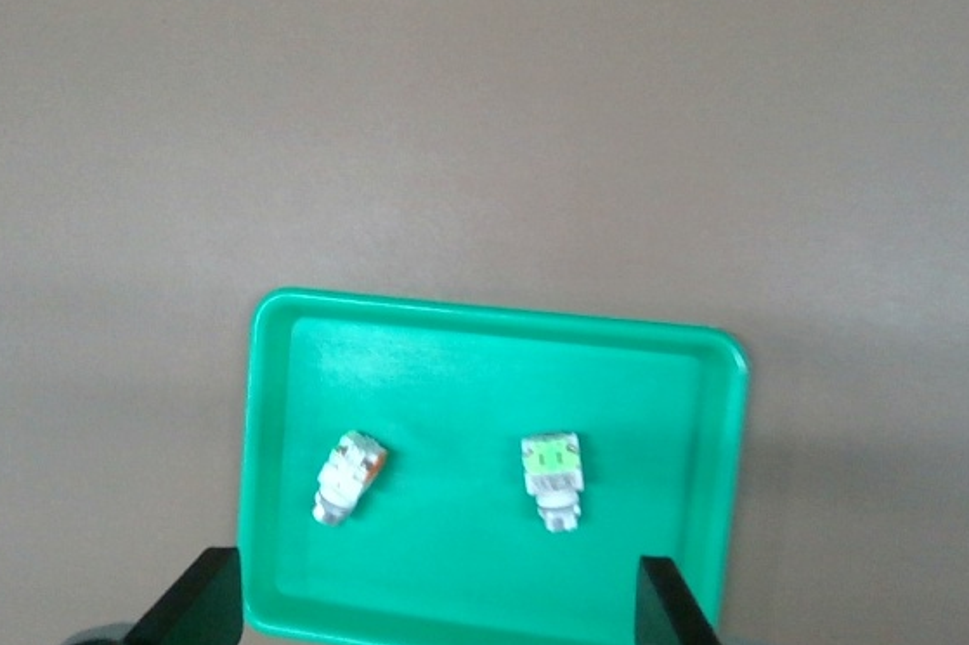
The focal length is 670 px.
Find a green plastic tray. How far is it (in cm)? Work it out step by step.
Pixel: (444, 567)
Edges: (242, 470), (731, 516)
Apparent size = √((731 - 242)² + (516 - 470)²) = 491 px
Actual size ≈ 33.7 cm
Distance = focal length · actual size / apparent size = 670 · 33.7 / 491 = 46.0 cm
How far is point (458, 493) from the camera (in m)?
0.482
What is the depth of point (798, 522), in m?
0.457
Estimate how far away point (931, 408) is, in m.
0.441
